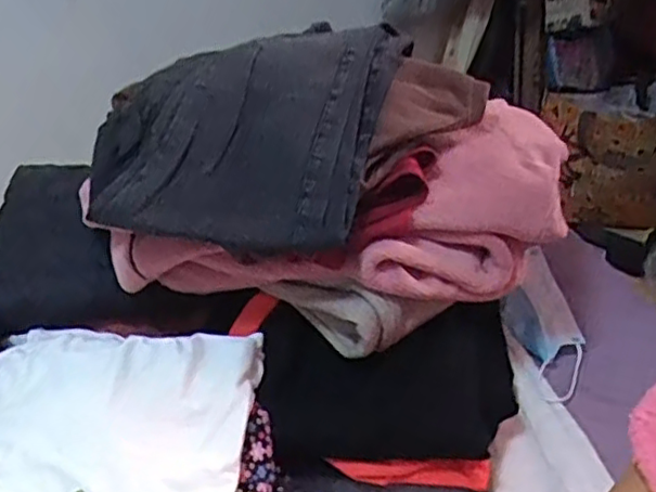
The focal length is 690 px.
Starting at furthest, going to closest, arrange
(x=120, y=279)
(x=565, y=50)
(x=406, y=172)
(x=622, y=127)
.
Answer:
(x=565, y=50) > (x=622, y=127) > (x=120, y=279) > (x=406, y=172)

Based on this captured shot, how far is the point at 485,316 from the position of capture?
28.83 inches

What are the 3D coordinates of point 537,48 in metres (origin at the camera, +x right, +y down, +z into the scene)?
(0.548, -0.518, 1.809)

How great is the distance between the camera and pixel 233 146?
680 millimetres

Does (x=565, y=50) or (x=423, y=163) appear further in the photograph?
(x=565, y=50)

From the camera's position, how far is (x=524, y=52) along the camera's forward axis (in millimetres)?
1918

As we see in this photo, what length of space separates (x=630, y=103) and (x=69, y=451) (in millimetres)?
1530

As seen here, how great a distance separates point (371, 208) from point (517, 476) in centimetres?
29.5

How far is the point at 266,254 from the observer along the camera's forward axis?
0.649m

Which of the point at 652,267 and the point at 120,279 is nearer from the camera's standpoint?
the point at 120,279

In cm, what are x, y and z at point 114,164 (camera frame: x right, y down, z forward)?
(-21.1, -8.1, 68.4)

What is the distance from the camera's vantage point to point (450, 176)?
0.688 m

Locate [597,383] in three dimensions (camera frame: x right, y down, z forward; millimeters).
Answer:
(297, 151, 755)

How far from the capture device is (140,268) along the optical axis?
732mm

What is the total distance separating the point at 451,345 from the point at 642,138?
0.941 metres

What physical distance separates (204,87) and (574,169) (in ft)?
3.412

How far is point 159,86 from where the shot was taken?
0.728m

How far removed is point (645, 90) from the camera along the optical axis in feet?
5.786

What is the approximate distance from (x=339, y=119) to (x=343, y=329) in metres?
0.207

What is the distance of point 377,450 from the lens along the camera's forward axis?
2.332 ft

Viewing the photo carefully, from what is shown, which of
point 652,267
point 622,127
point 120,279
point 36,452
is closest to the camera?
point 36,452

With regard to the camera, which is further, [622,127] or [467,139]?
[622,127]

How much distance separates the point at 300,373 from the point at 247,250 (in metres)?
0.147
